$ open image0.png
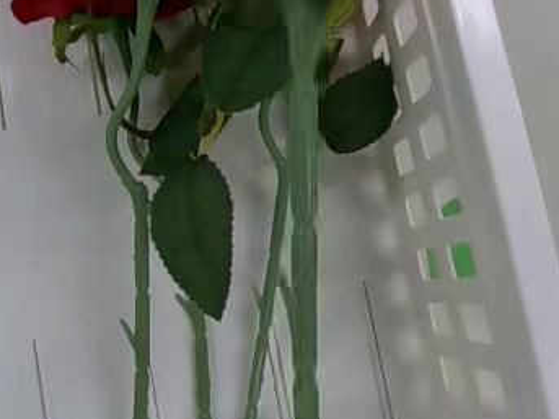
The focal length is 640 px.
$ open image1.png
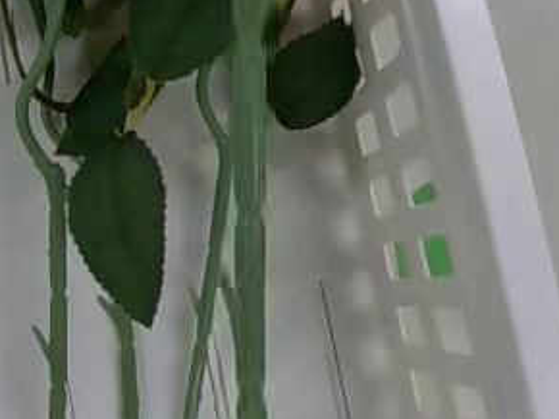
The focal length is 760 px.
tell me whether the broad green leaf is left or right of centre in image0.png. Left
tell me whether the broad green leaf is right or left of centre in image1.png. Left
